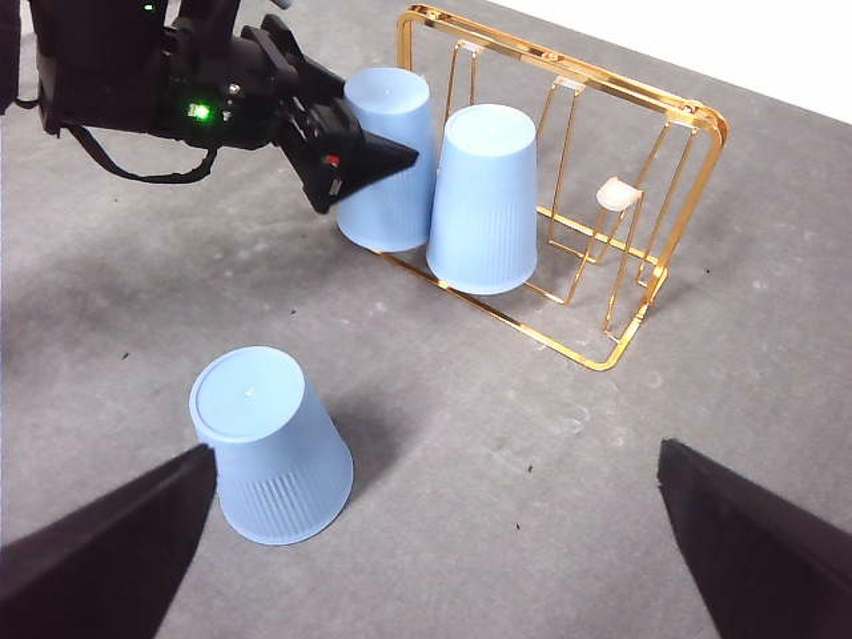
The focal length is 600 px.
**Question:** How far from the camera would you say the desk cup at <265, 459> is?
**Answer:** About 29.4 cm.

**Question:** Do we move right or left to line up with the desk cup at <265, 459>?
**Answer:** Hmm, left.

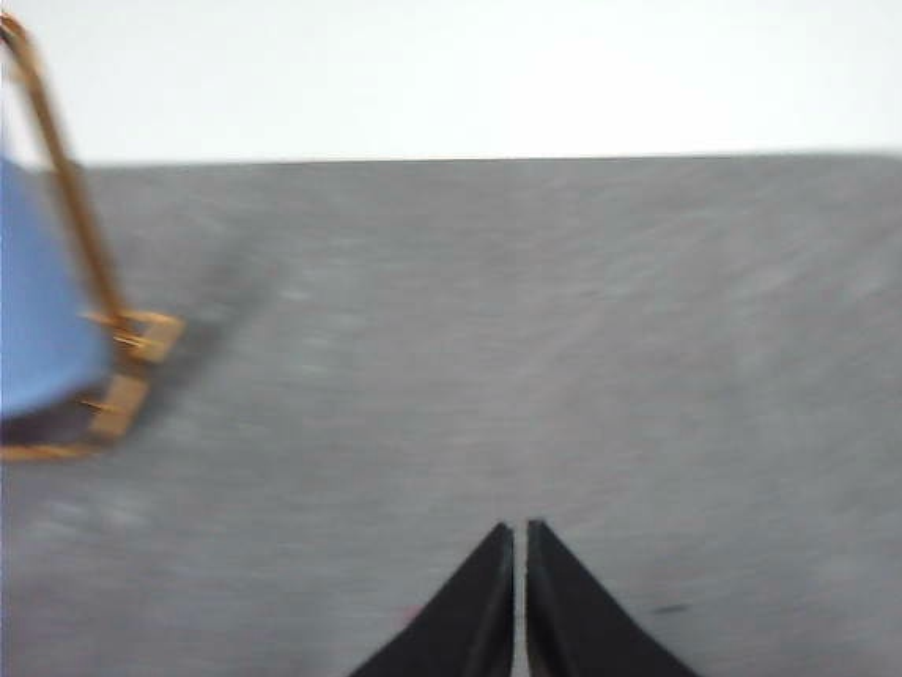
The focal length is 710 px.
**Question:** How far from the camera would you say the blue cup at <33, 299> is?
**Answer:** About 28.4 cm.

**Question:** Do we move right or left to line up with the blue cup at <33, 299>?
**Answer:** Hmm, left.

